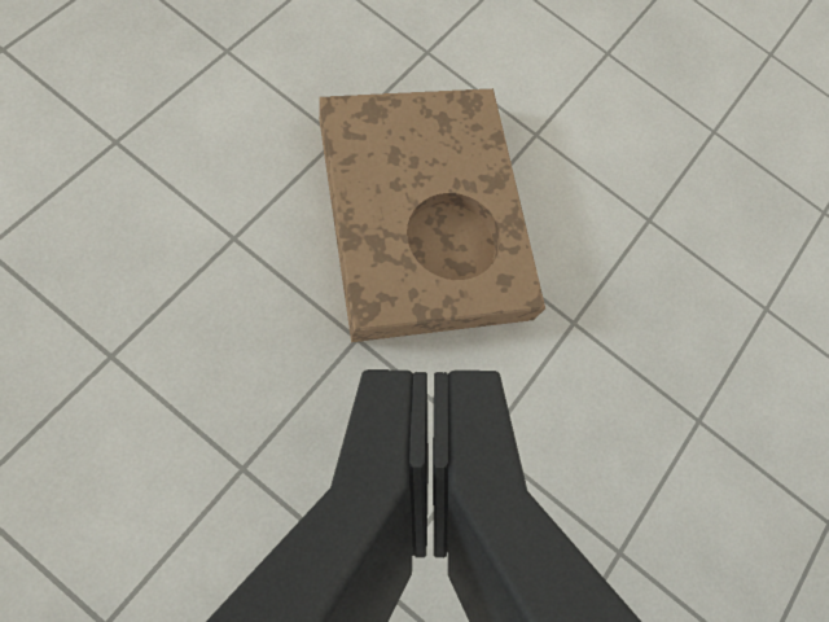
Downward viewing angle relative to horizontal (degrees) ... 69°
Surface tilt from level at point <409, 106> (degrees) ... 0°
